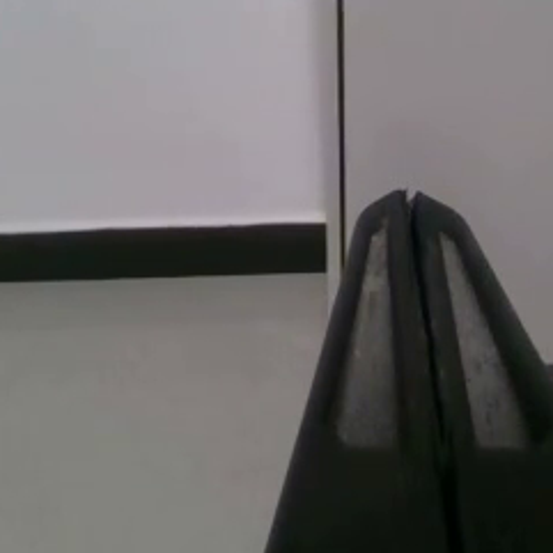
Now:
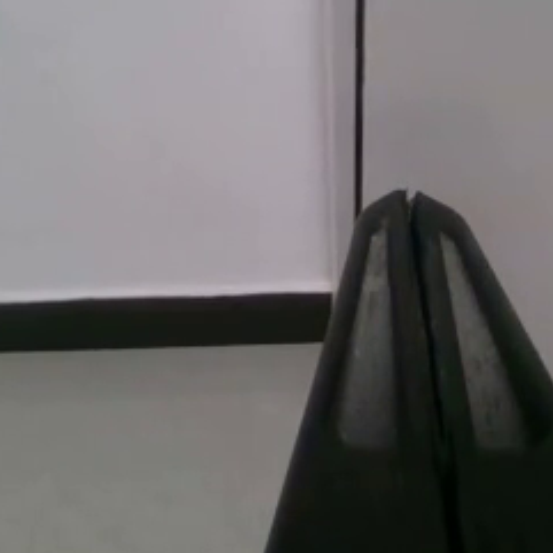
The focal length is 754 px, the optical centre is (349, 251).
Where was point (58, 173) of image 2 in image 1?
[83, 108]
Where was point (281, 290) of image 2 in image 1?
[280, 220]
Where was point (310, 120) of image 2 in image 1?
[306, 57]
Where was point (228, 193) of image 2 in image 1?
[233, 128]
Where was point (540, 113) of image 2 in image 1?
[487, 3]
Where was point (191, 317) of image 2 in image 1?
[200, 246]
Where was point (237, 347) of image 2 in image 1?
[241, 274]
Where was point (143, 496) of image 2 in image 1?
[159, 397]
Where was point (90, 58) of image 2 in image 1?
[114, 1]
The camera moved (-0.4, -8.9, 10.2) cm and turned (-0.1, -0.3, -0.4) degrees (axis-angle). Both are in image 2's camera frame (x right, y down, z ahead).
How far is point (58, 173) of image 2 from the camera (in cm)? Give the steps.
In image 1: (83, 108)
Lens distortion: small
Without the rotation = (83, 108) rotated by (0.1, 0.3, 0.4) degrees = (88, 105)
Parallax in y = 105 - 173 = -68 px
Pixels from centre = 105 - 251 = -146 px
Depth = (focal length * move down - pixels from centre * move ahead) / parallax = (754 * (-8.9) - (-146) * 10.2) / (-68) = (-6710.6 - (-1489.2)) / (-68) = -5221.4 / (-68) = 76.8 cm
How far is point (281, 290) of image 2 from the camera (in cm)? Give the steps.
In image 1: (280, 220)
Lens distortion: small
Without the rotation = (280, 220) rotated by (0.1, 0.3, 0.4) degrees = (284, 218)
Parallax in y = 218 - 290 = -72 px
Pixels from centre = 218 - 251 = -33 px
Depth = (focal length * move down - pixels from centre * move ahead) / parallax = (754 * (-8.9) - (-33) * 10.2) / (-72) = (-6710.6 - (-336.6)) / (-72) = -6374 / (-72) = 88.5 cm
